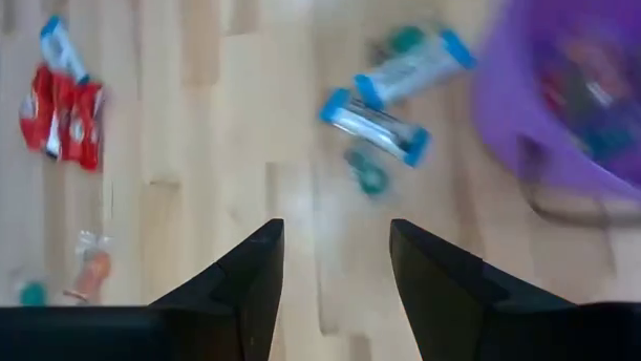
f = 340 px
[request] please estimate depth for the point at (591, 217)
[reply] 26.9 centimetres
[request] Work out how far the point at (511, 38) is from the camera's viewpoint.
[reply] 16.0 centimetres
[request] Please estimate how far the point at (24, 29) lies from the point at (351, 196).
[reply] 41.6 centimetres
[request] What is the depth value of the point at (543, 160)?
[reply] 17.9 centimetres
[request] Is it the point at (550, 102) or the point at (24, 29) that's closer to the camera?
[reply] the point at (550, 102)
